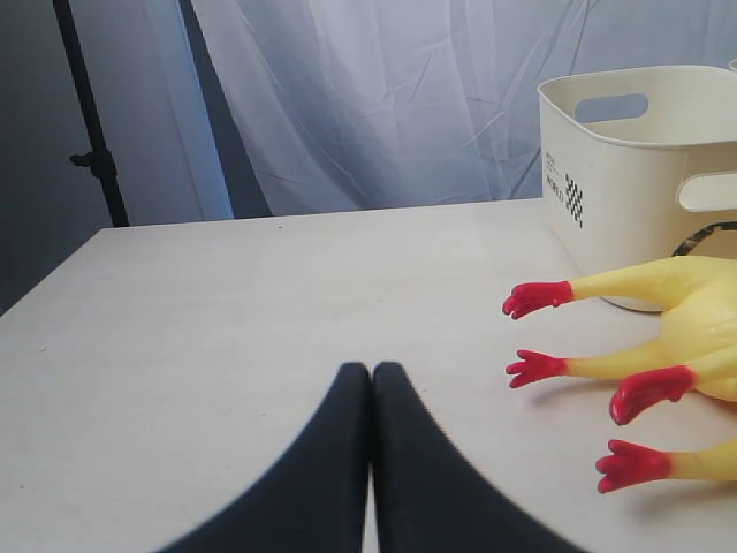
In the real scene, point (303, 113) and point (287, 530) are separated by 87 cm, point to point.
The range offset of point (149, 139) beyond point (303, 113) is 19 cm.
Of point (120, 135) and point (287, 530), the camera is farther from point (120, 135).
